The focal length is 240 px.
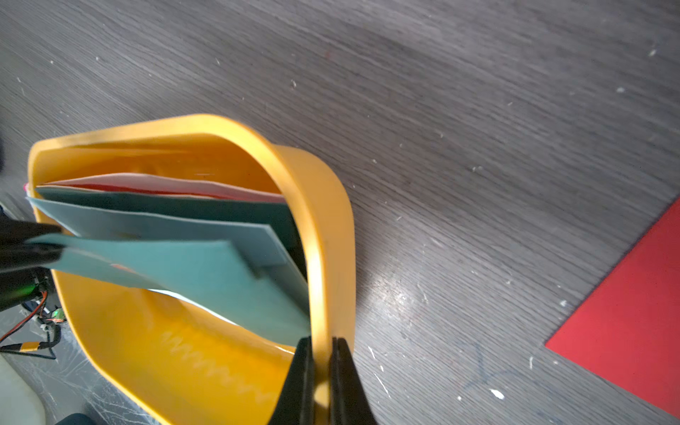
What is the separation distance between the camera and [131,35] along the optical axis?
0.192 m

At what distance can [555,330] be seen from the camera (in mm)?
131

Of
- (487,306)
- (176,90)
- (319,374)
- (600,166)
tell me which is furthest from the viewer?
(176,90)

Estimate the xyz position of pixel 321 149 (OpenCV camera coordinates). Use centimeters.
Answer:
(-0.6, -3.9, 15.6)

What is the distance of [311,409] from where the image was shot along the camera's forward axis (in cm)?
6.8

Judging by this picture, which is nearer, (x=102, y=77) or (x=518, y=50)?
(x=518, y=50)

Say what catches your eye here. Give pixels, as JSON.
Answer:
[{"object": "red envelope", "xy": [633, 320]}]

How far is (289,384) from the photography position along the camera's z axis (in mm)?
71

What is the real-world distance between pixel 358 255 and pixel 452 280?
0.193 ft

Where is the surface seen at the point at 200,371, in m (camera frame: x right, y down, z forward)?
(-0.099, 0.113, 0.183)

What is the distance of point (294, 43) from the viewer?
0.147 metres

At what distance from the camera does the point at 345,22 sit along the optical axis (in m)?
0.134

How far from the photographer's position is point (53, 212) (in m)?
0.116

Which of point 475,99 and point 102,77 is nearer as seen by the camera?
point 475,99

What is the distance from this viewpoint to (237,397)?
0.545 feet

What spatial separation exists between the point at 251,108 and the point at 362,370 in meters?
0.199

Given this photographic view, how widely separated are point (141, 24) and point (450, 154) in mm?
245

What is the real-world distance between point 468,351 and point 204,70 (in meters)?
0.255
